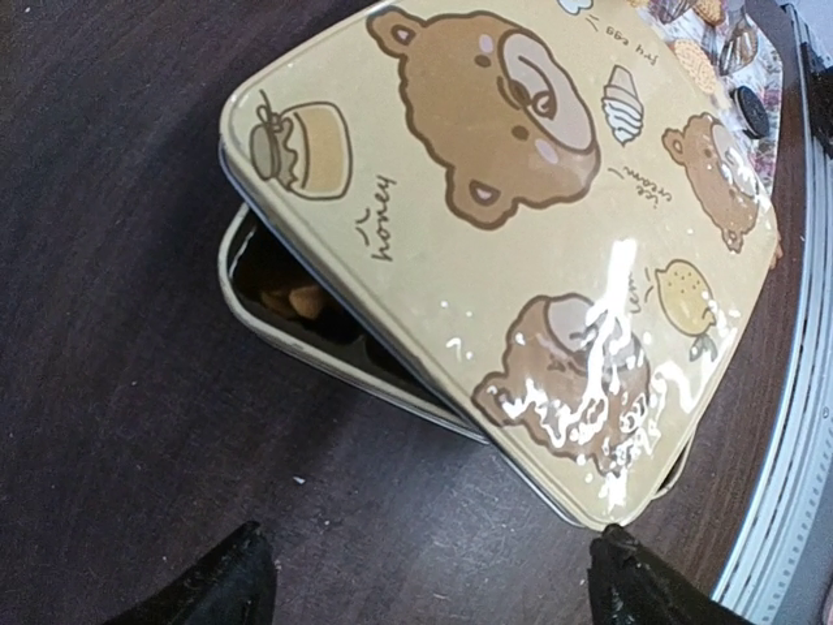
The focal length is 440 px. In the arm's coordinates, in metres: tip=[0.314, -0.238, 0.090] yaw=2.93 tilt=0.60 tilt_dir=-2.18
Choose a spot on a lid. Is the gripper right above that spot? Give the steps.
Lid: pixel (510, 179)
Where the gripper would land: (381, 478)
Error right in the picture ~ 0.028 m
Error up in the picture ~ 0.101 m
Picture right, in the arm's axes = (cos(yaw), sin(yaw)) = (cos(2.93), sin(2.93)) = (-0.978, 0.210)
Picture up, in the arm's axes = (-sin(yaw), cos(yaw)) = (-0.210, -0.978)
Move = error right * picture right + error up * picture up = 0.028 * (-0.978, 0.210) + 0.101 * (-0.210, -0.978) = (-0.049, -0.093) m
New position = tip + move = (0.314, -0.238) + (-0.049, -0.093) = (0.265, -0.331) m
Distance to move = sqrt((-0.049)**2 + (-0.093)**2) = 0.105 m
Lined up (within 0.02 m)? 0.105 >= 0.02, so no
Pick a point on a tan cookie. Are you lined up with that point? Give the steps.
Tan cookie: pixel (690, 52)
Where the gripper would land: (381, 478)
Error right in the picture ~ 0.207 m
Error up in the picture ~ 0.265 m
Picture right, in the arm's axes = (cos(yaw), sin(yaw)) = (cos(2.93), sin(2.93)) = (-0.978, 0.210)
Picture up, in the arm's axes = (-sin(yaw), cos(yaw)) = (-0.210, -0.978)
Move = error right * picture right + error up * picture up = 0.207 * (-0.978, 0.210) + 0.265 * (-0.210, -0.978) = (-0.258, -0.216) m
New position = tip + move = (0.314, -0.238) + (-0.258, -0.216) = (0.056, -0.454) m
Distance to move = sqrt((-0.258)**2 + (-0.216)**2) = 0.336 m
Lined up (within 0.02 m)? 0.336 >= 0.02, so no
